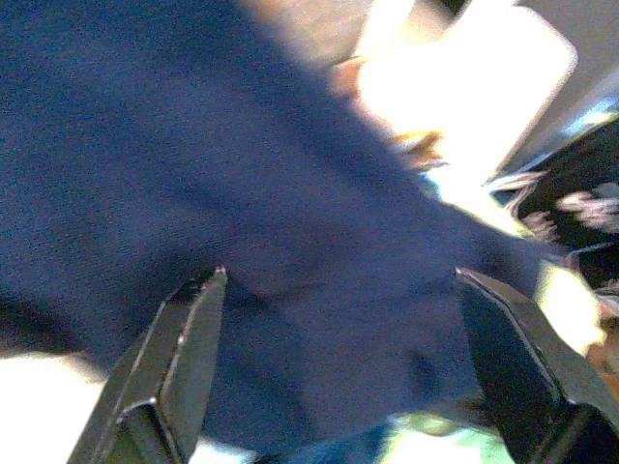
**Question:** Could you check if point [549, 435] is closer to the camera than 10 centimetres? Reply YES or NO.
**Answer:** YES

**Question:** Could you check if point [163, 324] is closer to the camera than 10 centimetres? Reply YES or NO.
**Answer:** YES

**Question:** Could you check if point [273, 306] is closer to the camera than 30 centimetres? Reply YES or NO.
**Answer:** YES

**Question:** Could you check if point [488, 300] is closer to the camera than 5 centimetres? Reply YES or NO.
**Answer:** NO

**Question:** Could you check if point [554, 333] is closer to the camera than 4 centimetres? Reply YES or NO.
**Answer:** NO

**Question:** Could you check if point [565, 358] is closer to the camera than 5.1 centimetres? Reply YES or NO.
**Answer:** NO

